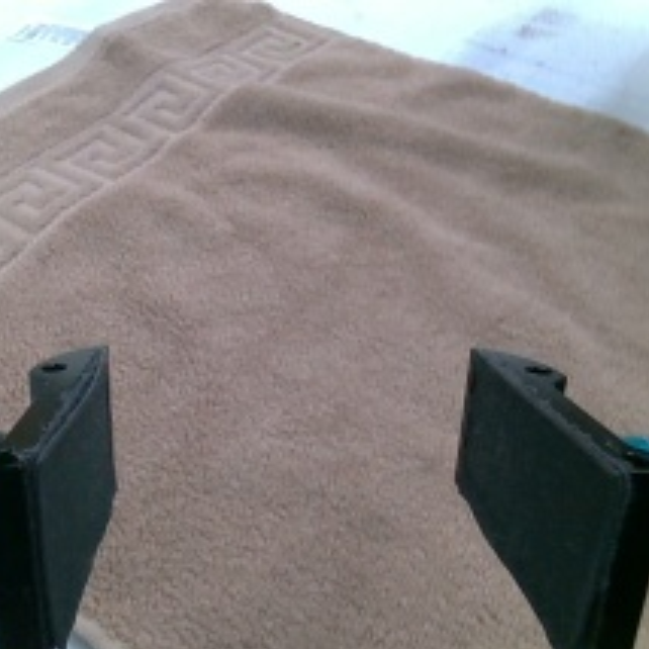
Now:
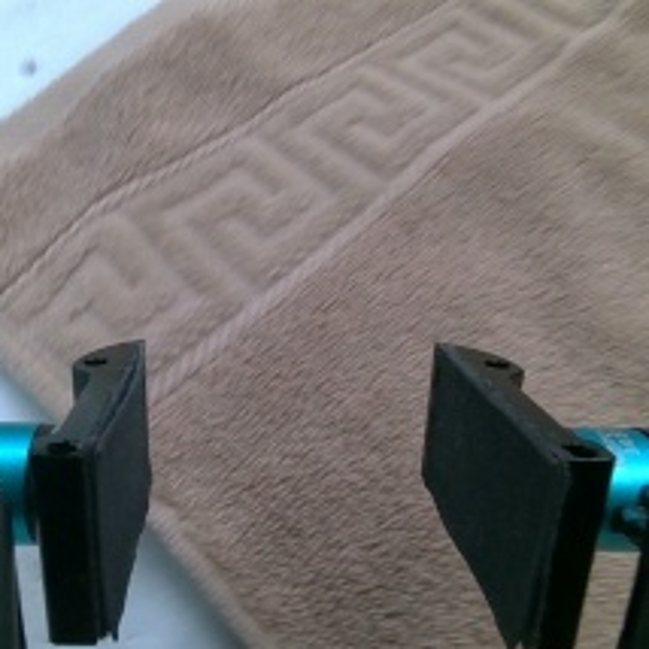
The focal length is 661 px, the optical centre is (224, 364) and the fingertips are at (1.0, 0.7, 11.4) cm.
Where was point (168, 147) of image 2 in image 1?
out of view
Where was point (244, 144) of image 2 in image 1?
out of view
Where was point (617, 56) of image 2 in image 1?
[193, 146]
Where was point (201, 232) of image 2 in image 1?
out of view
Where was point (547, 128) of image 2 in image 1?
[136, 193]
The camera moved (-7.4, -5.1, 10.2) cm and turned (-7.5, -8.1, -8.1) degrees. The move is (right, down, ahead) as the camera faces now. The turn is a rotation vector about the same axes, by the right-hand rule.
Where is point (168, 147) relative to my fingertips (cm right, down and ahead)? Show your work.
Same point in image 1: out of view, so can't triangulate
Depth by eye ≈ 18.2 cm
Right of the camera = (x - centre x) × depth / focal length = (168 - 224) × 18.2 / 661 = -1.5 cm
Down from the camera = (y - centre y) × depth / focal length = (147 - 364) × 18.2 / 661 = -6.0 cm
Offset = (right, down, depth) - fingertips = (-1.5, -6.0, 18.2) - (1.0, 0.7, 11.4) = (-2.5, -6.7, 6.8) cm
Between the fingers? no
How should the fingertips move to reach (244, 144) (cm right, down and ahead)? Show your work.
Same point in image 1: out of view, so can't triangulate
Depth by eye ≈ 18.2 cm
Right of the camera = (x - centre x) × depth / focal length = (244 - 224) × 18.2 / 661 = 0.6 cm
Down from the camera = (y - centre y) × depth / focal length = (144 - 364) × 18.2 / 661 = -6.1 cm
Offset = (right, down, depth) - fingertips = (0.6, -6.1, 18.2) - (1.0, 0.7, 11.4) = (-0.4, -6.8, 6.8) cm
Between the fingers? no
